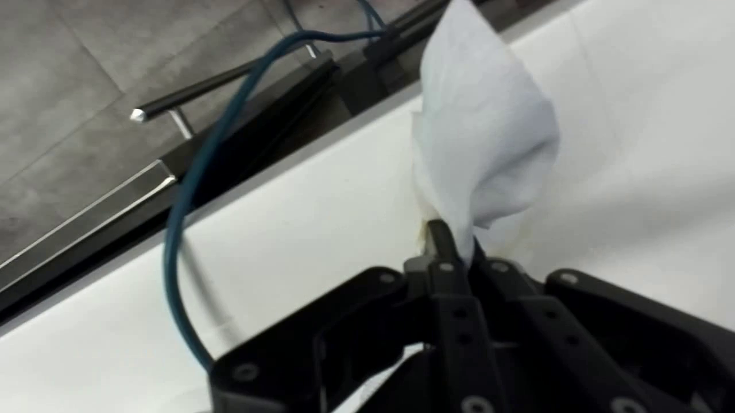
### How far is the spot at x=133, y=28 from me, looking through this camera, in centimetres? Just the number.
107

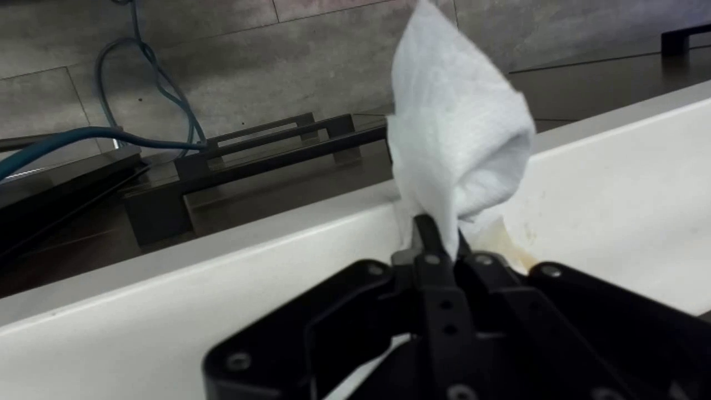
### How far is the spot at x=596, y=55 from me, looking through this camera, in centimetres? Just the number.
92

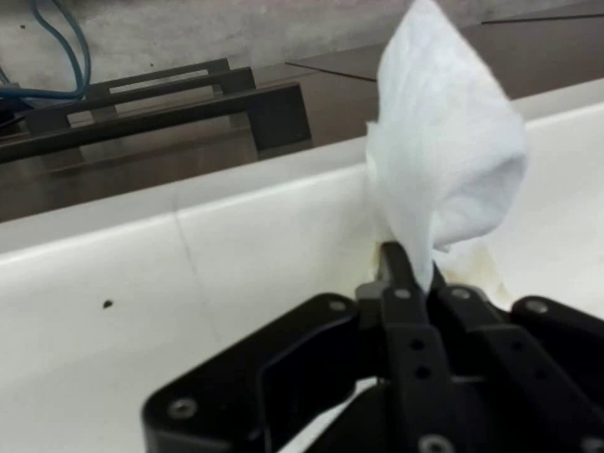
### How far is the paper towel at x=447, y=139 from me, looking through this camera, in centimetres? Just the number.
14

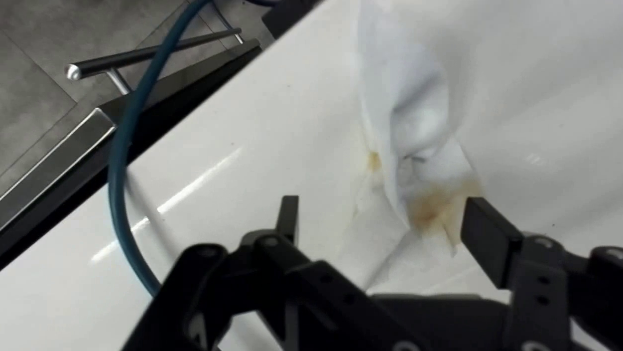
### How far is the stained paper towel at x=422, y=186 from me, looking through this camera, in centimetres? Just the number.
22

